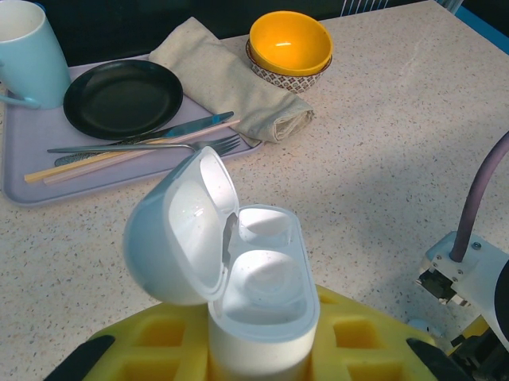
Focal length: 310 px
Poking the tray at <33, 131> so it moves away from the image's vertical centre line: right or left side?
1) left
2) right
2)
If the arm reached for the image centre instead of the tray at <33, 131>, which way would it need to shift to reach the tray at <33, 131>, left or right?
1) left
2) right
1)
